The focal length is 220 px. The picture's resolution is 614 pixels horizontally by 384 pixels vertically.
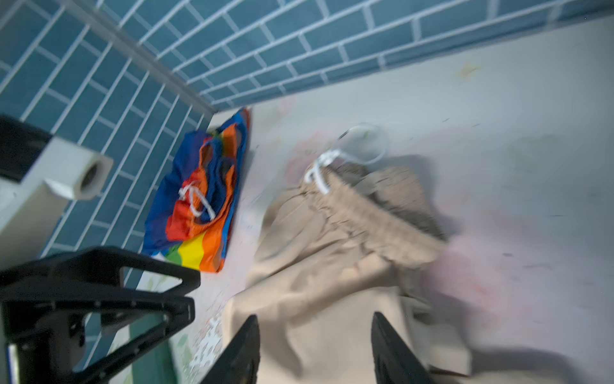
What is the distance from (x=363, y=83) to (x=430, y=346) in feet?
1.24

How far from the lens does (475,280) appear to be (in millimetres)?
213

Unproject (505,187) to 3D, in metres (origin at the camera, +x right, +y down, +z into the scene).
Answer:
(0.206, -0.012, 0.228)

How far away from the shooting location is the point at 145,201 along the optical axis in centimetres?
59.4

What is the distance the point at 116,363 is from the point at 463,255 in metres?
0.28

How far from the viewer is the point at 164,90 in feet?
1.99

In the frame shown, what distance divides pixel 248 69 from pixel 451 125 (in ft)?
1.46

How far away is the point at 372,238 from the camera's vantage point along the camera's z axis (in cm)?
22.8

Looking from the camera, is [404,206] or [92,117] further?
[92,117]

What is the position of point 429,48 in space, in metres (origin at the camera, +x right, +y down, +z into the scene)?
(0.190, -0.227, 0.348)

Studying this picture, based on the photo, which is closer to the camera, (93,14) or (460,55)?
(460,55)

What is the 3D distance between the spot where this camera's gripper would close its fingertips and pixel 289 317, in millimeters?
135

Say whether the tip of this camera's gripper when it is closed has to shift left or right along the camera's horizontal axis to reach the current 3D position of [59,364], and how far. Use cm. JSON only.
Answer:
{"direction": "left", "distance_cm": 10.5}

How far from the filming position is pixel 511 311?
19.3 cm

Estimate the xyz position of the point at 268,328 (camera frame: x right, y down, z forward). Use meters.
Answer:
(-0.041, 0.117, 0.208)

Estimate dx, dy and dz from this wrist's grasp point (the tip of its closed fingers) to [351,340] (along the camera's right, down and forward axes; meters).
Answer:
(0.035, 0.061, 0.087)

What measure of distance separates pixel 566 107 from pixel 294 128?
0.37m

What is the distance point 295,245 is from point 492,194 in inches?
8.61

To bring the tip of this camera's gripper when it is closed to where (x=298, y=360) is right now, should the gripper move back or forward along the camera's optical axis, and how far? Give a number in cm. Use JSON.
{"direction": "forward", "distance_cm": 9.5}

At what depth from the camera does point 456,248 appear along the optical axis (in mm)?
230

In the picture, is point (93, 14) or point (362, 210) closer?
point (362, 210)

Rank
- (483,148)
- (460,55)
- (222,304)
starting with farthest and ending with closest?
(222,304) → (460,55) → (483,148)

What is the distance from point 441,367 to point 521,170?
20.1cm

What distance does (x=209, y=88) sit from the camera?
0.62 m

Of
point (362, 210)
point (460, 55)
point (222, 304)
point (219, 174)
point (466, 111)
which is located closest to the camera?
point (362, 210)

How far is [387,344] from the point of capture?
0.242 ft

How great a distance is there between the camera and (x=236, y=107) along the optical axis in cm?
67.0
